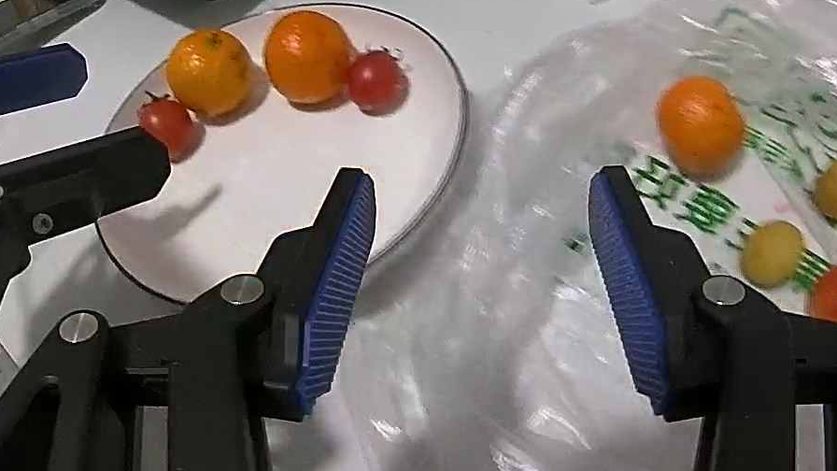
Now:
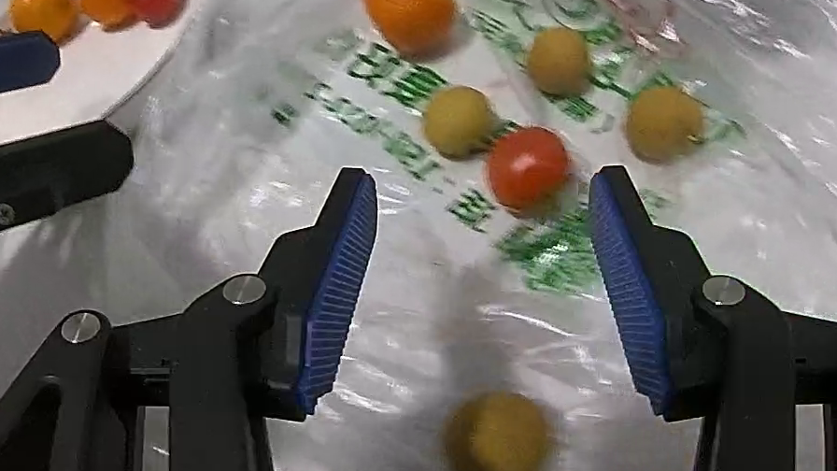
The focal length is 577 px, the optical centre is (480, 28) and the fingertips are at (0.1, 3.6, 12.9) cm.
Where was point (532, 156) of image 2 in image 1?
out of view
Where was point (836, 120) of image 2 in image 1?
out of view
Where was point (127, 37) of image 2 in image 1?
[330, 120]
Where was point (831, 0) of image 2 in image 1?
out of view
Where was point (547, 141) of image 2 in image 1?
out of view
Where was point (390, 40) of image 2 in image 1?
[674, 157]
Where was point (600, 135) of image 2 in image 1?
out of view
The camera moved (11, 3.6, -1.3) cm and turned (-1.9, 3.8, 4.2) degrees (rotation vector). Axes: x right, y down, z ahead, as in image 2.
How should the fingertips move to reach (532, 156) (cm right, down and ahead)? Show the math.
In image 1: out of view, so can't triangulate
Depth ≈ 17.5 cm
Right of the camera = (x - centre x) * depth / focal length = (532 - 480) * 17.5 / 577 = 1.6 cm
Down from the camera = (y - centre y) * depth / focal length = (156 - 28) * 17.5 / 577 = 3.9 cm
Offset = (right, down, depth) - fingertips = (1.6, 3.9, 17.5) - (0.1, 3.6, 12.9) = (1.5, 0.3, 4.6) cm
Between the fingers? no
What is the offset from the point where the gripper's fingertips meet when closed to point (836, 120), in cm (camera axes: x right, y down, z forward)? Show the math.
In image 1: out of view, so can't triangulate
Depth ≈ 18.6 cm
Right of the camera ≈ 13.4 cm
Down from the camera ≈ 3.5 cm
Offset = (right, down, depth) - fingertips = (13.4, 3.5, 18.6) - (0.1, 3.6, 12.9) = (13.3, -0.1, 5.7) cm
Between the fingers? no
